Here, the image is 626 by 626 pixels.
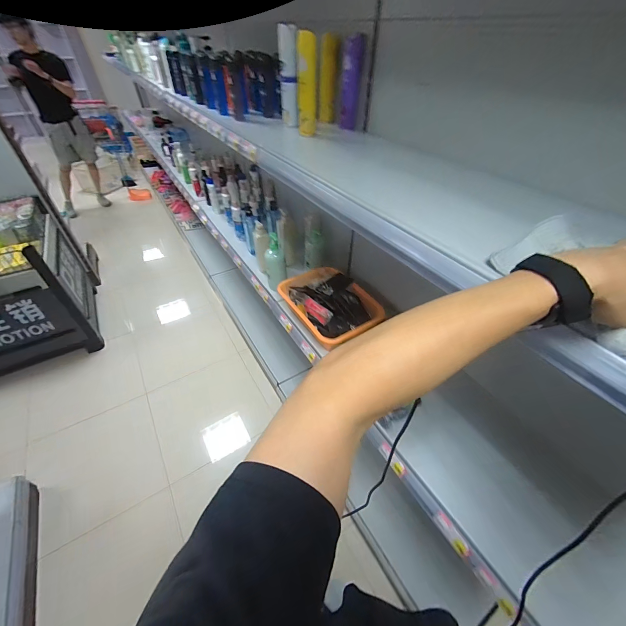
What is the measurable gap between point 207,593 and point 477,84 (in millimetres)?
895

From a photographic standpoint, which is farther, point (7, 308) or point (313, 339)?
point (7, 308)

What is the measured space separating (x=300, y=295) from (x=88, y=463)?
1.625 m

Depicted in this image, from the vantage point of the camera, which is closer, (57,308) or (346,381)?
(346,381)

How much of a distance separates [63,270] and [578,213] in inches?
95.76

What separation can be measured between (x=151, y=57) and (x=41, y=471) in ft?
7.929

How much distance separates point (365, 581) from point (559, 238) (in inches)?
54.25

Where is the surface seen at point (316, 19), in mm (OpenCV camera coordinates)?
(10, -877, 877)

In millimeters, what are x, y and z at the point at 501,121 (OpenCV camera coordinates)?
(388, -394, 604)

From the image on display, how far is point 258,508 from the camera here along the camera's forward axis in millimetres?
178

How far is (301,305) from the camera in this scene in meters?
1.151

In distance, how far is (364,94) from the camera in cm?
95.3

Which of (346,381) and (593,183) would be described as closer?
(346,381)

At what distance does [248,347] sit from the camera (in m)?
1.946

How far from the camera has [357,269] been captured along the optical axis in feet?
4.432

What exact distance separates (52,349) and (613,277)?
2.648m

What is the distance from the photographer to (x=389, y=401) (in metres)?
0.230

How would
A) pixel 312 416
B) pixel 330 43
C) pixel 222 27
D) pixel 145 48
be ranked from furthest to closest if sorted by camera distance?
pixel 145 48 → pixel 222 27 → pixel 330 43 → pixel 312 416

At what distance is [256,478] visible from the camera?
7.75 inches

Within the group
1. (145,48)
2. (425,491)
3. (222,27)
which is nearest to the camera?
(425,491)

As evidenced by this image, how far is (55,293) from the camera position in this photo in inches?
65.00

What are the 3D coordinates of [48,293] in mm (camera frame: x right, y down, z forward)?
(-1493, -108, 1659)

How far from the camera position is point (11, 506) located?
1242mm
